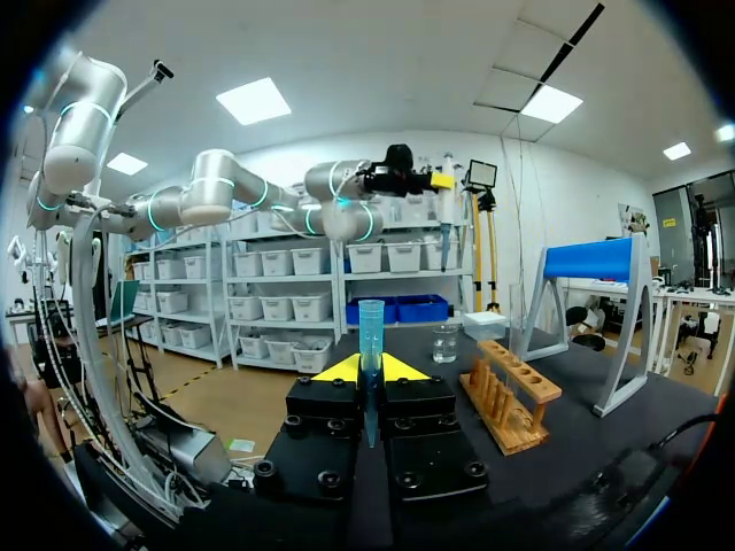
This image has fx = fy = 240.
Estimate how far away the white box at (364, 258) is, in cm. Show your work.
Real size: about 25.4 cm
Opposite edges: (349, 258), (380, 258)
Size in the image = 380 - 349 = 31 px
Depth = focal length * real size / size in the image = 240 * 25.4 / 31 = 196.6 cm
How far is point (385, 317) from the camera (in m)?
1.917
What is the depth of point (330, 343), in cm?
213.1
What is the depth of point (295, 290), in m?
2.515
